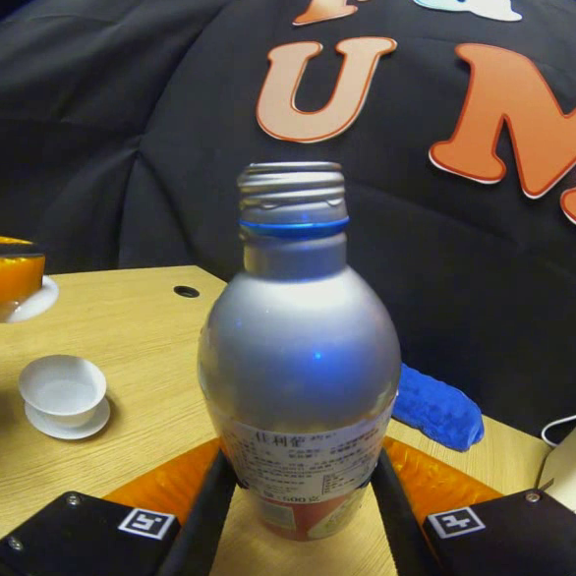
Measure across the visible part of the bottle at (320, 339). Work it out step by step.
Actual size ≈ 5.5 cm
Edges: (199, 380), (389, 317)
Apparent size = √((389 - 199)² + (380 - 317)²) = 200 px
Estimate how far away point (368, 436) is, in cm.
8.4
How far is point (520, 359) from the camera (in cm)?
34.6
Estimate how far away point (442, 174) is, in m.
0.343
